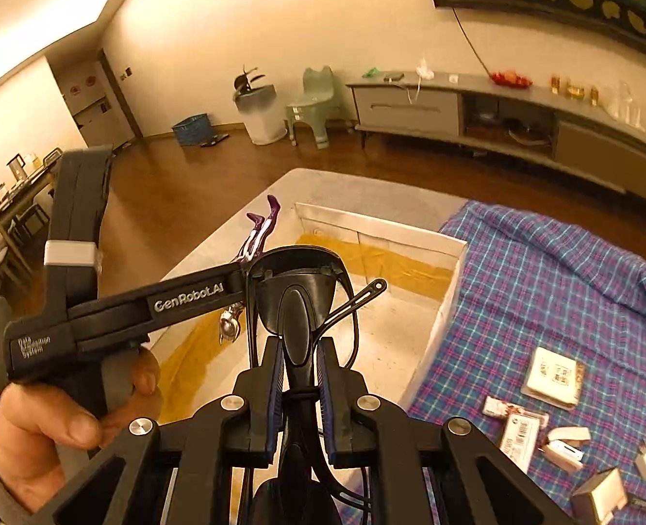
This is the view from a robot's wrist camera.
How far from pixel [249, 78] is the blue plaid cloth near [551, 288]?
About 234.7 cm, straight-line.
How much more remote from the camera is pixel [501, 114] than the blue plaid cloth near [551, 288]?
Something like 92.6 cm.
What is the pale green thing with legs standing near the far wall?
A small plastic chair
What's the distance to the box near [444, 308] from the camera position?
Depth: 22.6 cm.
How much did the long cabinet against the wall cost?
I can't tell its price from the photo.
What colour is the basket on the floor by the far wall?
Blue
Please estimate how far the box near [444, 308] lies from pixel [473, 310].
~15.0 cm
